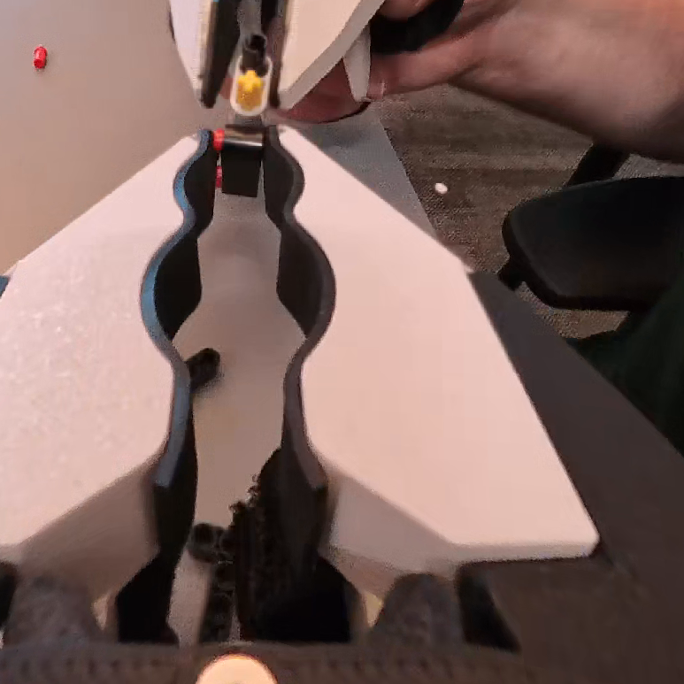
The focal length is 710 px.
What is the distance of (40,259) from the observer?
0.092 metres

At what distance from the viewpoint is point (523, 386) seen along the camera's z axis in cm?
8.4

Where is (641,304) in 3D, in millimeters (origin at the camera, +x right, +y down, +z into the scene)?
(154, -26, 407)

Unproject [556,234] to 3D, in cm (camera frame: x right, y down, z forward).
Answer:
(11.7, -6.6, 41.8)

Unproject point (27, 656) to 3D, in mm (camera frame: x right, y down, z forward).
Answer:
(-23, 22, 54)

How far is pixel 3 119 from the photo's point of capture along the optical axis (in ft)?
0.872

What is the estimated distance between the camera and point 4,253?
235mm

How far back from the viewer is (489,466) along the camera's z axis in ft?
0.249

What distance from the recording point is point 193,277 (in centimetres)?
10.6

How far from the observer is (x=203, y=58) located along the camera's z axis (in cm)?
14.4

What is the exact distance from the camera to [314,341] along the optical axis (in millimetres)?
87

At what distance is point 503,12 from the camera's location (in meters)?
0.278
